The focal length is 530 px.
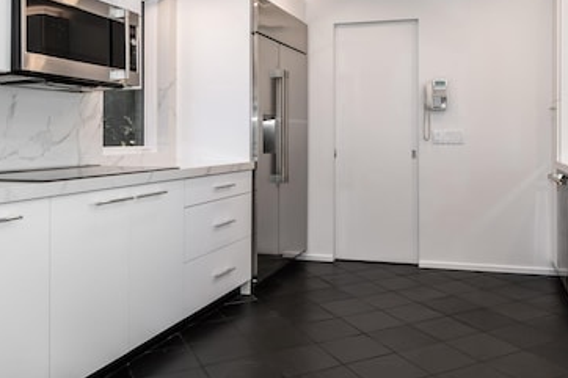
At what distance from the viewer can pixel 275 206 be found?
4.18 meters

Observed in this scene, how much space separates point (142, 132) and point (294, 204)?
1.37m

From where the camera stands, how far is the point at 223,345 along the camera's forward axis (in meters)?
2.92

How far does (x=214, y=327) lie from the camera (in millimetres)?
3213

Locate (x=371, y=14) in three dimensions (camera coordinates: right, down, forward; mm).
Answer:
(767, -1533, 4520)

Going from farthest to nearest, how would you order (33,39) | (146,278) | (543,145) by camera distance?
1. (543,145)
2. (146,278)
3. (33,39)

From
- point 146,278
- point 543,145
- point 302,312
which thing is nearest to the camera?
point 146,278

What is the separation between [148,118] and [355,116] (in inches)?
70.2

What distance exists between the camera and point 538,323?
308 cm

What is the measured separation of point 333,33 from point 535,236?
2.44m

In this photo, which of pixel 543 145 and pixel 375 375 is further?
pixel 543 145

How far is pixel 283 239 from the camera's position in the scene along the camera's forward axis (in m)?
4.35

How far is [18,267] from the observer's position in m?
2.02

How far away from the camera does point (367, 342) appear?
2906mm

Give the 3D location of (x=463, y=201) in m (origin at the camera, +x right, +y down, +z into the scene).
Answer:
(1.51, 0.10, 4.37)

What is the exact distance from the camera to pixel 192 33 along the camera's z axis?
3.85m

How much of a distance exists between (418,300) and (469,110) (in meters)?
1.68

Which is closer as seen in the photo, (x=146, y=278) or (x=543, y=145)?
(x=146, y=278)

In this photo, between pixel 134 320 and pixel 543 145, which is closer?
pixel 134 320

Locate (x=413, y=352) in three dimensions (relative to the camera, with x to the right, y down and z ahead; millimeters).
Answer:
(669, 827, 2760)

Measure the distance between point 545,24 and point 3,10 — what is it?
3.74m

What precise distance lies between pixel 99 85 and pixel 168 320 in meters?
1.27

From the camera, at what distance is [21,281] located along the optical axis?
6.69 ft
